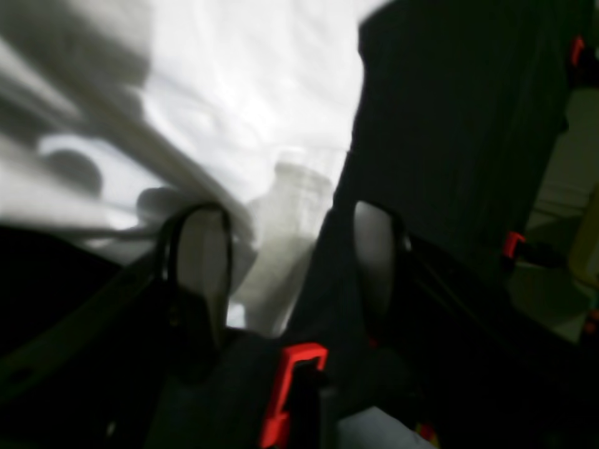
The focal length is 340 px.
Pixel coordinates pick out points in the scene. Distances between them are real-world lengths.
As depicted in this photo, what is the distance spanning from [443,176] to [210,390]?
0.220m

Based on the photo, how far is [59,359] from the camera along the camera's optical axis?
51 millimetres

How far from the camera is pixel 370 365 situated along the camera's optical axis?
0.251 meters

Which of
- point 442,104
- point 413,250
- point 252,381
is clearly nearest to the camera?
point 413,250

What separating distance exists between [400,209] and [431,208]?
4.7 centimetres

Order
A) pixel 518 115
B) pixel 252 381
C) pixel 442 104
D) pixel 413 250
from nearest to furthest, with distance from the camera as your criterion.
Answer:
pixel 413 250, pixel 252 381, pixel 442 104, pixel 518 115

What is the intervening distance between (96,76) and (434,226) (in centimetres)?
25.5

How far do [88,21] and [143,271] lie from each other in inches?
2.48

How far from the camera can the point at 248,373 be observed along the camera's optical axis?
16.4 cm

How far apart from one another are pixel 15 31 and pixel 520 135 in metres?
0.412

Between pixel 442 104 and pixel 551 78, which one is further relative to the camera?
pixel 551 78

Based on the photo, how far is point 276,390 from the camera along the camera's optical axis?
17.7cm

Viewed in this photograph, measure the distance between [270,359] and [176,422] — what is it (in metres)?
0.051

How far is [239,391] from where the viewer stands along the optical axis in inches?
6.41

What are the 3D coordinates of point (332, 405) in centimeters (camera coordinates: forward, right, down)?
(17.0, 1.6, 9.0)

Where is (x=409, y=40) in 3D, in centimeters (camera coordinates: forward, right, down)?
(19.4, 6.2, -10.4)

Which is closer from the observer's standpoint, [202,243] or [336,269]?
[202,243]

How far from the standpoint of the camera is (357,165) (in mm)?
186

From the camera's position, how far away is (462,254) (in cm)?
33.0

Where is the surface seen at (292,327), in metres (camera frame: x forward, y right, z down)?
(0.179, -0.004, 0.054)

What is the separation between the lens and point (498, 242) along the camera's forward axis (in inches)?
15.70

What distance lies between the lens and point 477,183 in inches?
12.51

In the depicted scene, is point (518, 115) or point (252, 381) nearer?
point (252, 381)
